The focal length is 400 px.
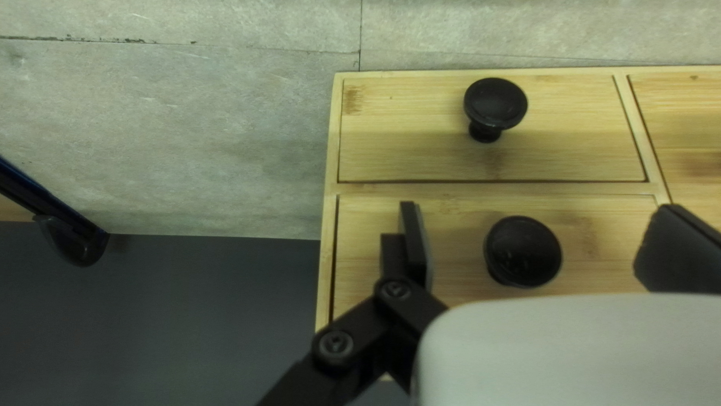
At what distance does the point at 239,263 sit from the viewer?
51.6 cm

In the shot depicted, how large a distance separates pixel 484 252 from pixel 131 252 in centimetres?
49.3

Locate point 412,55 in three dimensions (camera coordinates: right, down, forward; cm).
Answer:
(3.1, -8.6, 23.5)

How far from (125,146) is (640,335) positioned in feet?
1.182

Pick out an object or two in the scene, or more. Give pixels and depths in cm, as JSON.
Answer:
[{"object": "black knob", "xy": [524, 252], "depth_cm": 16.6}, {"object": "closed drawer", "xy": [450, 218], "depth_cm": 19.7}]

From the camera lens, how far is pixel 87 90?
0.270 metres

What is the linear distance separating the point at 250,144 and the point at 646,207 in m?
0.266

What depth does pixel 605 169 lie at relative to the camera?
20.5cm

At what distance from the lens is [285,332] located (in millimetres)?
488

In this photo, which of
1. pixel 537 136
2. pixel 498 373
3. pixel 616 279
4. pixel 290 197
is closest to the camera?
pixel 498 373

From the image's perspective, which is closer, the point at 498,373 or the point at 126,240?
the point at 498,373

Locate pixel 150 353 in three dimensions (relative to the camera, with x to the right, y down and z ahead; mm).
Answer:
(-250, 179, 478)

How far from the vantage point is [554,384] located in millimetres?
65

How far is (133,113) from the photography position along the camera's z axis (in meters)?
0.292

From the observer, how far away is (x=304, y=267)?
20.30 inches

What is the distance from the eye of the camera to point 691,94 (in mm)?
224

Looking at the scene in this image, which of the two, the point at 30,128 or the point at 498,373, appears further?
the point at 30,128

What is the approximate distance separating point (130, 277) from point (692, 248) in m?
0.555
